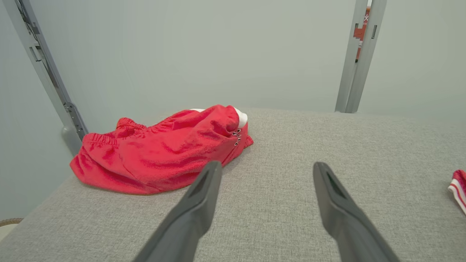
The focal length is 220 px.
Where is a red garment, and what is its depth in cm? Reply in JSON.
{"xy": [138, 160], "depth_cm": 25.2}
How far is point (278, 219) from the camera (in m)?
0.22
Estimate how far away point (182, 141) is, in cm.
25.4
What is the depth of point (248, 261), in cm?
18.8
